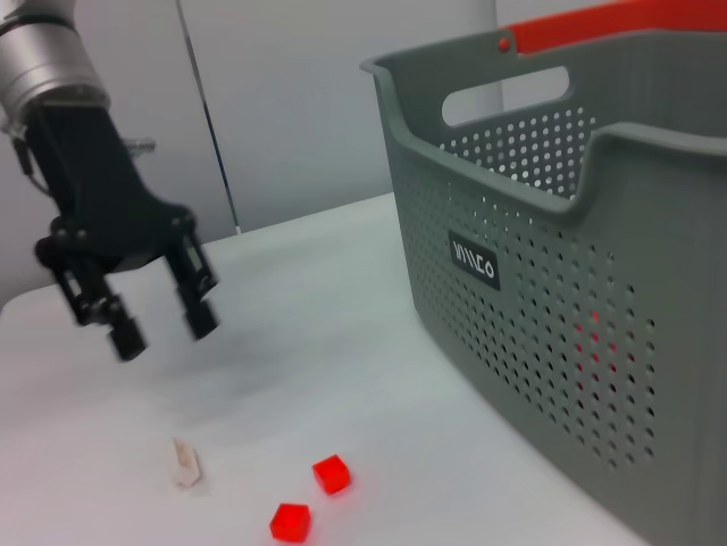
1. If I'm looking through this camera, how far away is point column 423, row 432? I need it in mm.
419 mm
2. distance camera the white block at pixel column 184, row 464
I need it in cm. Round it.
43 cm
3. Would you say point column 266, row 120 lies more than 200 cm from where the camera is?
no
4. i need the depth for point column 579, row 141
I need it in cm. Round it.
57 cm
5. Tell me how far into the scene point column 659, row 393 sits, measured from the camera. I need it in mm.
266 mm
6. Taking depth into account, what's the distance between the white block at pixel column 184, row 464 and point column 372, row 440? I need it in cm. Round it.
12 cm
